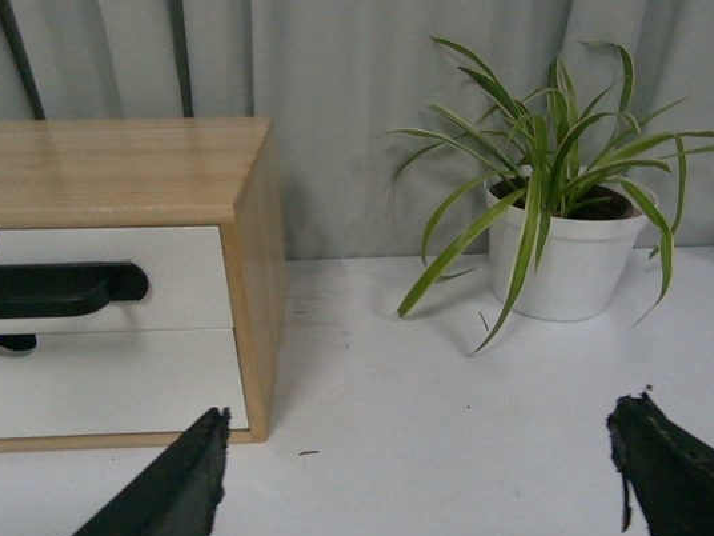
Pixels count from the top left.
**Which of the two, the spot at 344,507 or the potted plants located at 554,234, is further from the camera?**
potted plants located at 554,234

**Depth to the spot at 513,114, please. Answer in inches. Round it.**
24

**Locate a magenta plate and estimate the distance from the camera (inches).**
not in this picture

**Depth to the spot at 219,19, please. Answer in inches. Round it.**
22

